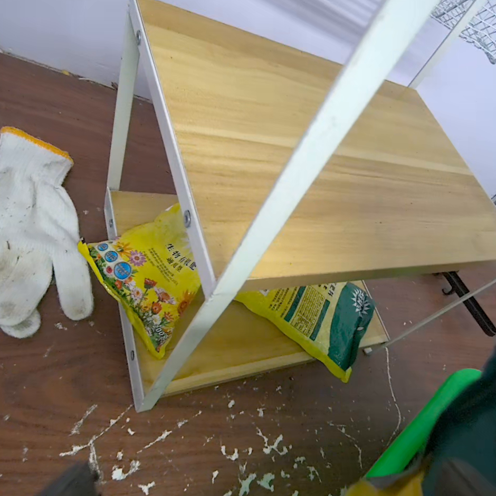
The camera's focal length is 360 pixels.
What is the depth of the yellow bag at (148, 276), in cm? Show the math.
True span ~ 9.6 cm
Edges: (129, 229), (172, 334)
Span in the image = sqrt((172 - 129)**2 + (334 - 229)**2) = 113 px
Depth = focal length * true span / span in the image = 360 * 9.6 / 113 = 30.6 cm
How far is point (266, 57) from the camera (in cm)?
26.1
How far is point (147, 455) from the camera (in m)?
0.290
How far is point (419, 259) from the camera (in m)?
0.224
